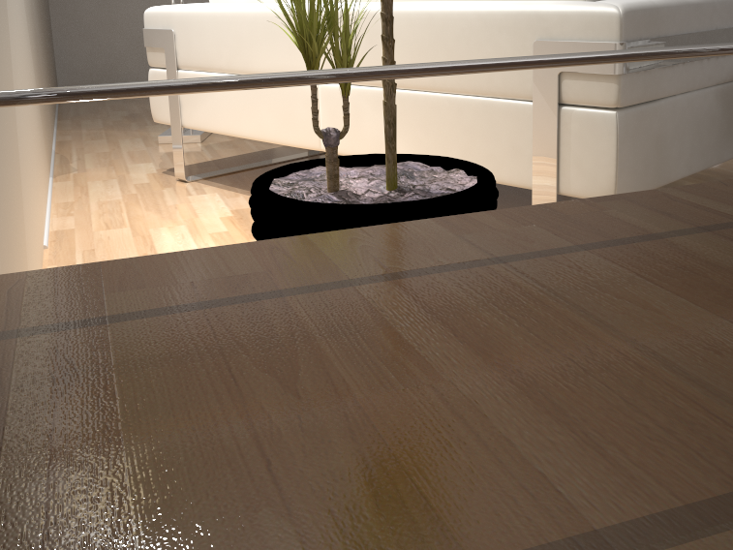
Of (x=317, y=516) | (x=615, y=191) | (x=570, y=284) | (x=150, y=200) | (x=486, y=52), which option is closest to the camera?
(x=317, y=516)

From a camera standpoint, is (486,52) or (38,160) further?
(38,160)

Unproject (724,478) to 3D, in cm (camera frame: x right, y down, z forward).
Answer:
(13, 7, 31)

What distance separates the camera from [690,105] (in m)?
1.80

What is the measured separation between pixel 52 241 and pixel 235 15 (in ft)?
2.65

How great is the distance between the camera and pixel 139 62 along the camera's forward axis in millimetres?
5704

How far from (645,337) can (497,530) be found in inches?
6.9

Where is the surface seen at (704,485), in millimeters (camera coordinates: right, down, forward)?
(119, 73, 309)

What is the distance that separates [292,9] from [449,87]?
2.49 feet

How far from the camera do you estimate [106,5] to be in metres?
5.52

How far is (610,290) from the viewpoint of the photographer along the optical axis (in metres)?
0.49

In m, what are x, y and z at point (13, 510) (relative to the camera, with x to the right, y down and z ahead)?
(-0.12, 0.08, 0.31)

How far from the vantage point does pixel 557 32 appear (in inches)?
64.7

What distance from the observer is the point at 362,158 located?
1.44 metres

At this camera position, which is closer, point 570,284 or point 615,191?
point 570,284

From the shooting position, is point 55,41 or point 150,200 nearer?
point 150,200

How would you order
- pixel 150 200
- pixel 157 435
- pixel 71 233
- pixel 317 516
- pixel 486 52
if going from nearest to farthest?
pixel 317 516, pixel 157 435, pixel 486 52, pixel 71 233, pixel 150 200

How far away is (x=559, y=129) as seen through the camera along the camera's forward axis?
1703 mm

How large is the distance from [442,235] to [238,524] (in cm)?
34

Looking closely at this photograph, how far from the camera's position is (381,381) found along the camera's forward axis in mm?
393

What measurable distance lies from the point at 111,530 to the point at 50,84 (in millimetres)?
4151

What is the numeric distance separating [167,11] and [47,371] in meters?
2.44

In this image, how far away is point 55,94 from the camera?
0.50 m
